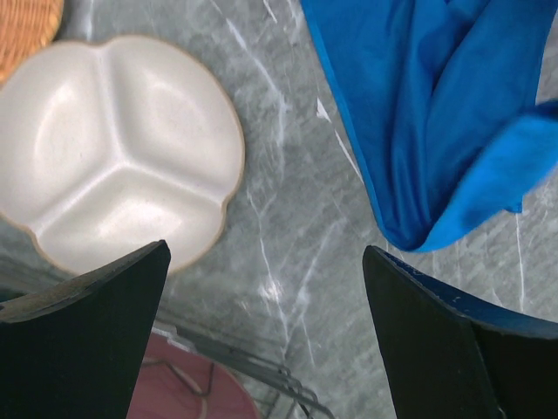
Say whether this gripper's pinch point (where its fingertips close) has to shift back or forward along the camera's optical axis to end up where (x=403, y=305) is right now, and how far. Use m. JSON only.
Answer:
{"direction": "back", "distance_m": 0.047}

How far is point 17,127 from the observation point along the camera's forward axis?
0.282 meters

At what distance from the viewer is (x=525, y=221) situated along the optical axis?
15.13 inches

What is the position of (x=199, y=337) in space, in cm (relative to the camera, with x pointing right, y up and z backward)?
(-7.9, -12.5, -34.0)

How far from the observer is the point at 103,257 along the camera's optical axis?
0.301 meters

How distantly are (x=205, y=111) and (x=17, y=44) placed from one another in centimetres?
17.0

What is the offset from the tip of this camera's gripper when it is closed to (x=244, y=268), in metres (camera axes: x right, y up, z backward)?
(-0.028, -0.040, -0.197)

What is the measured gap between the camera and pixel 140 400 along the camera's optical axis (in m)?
0.242

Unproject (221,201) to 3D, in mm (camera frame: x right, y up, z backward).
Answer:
(-49, 9, -301)

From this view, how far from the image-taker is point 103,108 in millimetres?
286

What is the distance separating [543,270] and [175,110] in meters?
0.440

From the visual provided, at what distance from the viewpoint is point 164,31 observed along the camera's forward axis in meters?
0.317

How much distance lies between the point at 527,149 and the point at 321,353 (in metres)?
0.280

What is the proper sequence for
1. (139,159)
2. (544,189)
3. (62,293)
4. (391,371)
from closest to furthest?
(62,293), (391,371), (139,159), (544,189)

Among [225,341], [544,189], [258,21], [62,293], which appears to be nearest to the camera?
[62,293]

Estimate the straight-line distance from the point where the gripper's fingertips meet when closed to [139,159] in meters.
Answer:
0.194

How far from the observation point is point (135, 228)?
12.25 inches

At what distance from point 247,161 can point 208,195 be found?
5.9 centimetres

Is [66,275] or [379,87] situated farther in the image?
[379,87]

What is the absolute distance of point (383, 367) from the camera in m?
0.376

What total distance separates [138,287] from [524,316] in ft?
0.373

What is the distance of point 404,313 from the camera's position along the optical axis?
3.98 inches

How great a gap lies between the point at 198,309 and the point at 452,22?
0.354 metres

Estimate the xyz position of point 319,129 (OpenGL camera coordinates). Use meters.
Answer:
(0.042, 0.083, -0.344)

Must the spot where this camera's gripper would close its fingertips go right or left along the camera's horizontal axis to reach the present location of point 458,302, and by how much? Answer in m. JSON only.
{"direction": "right", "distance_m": 0.051}

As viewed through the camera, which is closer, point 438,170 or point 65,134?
point 65,134

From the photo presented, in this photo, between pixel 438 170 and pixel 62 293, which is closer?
pixel 62 293
